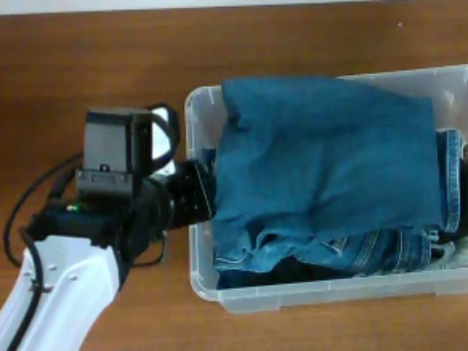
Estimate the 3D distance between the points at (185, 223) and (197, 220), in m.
0.015
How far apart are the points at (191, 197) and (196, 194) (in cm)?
0.7
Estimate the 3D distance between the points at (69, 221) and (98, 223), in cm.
2.3
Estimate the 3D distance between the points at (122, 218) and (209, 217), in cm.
16.8
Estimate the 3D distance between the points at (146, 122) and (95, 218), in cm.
11.2
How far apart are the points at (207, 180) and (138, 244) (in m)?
0.222
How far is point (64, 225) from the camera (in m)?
0.580
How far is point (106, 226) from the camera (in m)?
0.580
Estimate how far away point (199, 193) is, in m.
0.748
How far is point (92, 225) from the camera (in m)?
0.581
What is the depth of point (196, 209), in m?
0.753
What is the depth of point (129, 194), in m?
0.636
